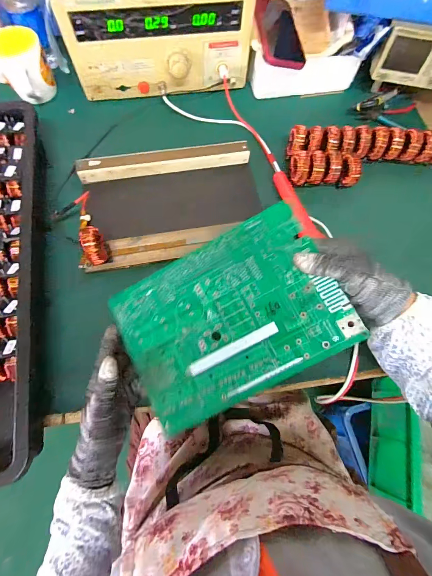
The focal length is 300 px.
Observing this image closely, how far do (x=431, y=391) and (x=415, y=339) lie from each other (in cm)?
6.8

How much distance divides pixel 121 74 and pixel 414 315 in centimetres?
63.3

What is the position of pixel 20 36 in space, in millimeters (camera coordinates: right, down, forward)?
(-331, -425, 515)

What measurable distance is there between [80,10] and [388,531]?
0.748m

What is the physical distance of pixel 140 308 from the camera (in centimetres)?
38.8

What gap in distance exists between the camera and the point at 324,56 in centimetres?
58.3

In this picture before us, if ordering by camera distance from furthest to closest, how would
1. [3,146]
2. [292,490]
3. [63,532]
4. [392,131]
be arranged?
[392,131] > [3,146] > [63,532] > [292,490]

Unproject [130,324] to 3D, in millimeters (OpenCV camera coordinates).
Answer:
(-109, 47, 388)

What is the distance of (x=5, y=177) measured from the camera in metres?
0.450

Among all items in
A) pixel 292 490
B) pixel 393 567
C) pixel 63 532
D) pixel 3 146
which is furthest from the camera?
pixel 3 146

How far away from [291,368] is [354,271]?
12.6 cm

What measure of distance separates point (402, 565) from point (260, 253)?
0.292 meters

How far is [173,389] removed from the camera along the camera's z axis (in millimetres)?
361

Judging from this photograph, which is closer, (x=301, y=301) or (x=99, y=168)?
(x=301, y=301)

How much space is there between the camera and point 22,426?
0.338 meters

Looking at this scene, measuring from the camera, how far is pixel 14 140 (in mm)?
505

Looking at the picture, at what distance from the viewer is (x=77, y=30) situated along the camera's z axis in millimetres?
494

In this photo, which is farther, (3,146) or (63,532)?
(3,146)

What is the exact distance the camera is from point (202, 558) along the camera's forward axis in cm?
22.2

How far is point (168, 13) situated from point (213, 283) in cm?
46.4

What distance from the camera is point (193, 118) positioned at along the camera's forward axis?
0.601 m

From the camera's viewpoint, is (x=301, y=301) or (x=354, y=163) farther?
(x=354, y=163)

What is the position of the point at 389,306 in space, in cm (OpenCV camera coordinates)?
(18.7, 2.0, 32.7)
